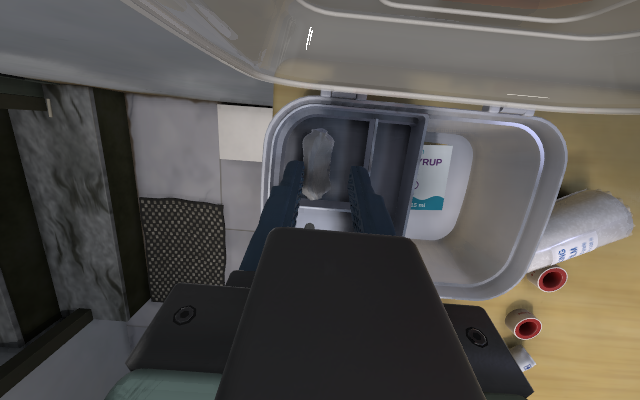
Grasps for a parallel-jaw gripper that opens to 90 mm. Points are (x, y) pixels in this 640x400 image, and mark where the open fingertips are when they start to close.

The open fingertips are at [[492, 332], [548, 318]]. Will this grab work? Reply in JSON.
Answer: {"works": true}

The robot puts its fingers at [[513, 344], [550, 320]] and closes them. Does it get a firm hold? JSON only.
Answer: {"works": false, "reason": "slips"}

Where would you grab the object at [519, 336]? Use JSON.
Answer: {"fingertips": [[501, 333], [538, 307]]}

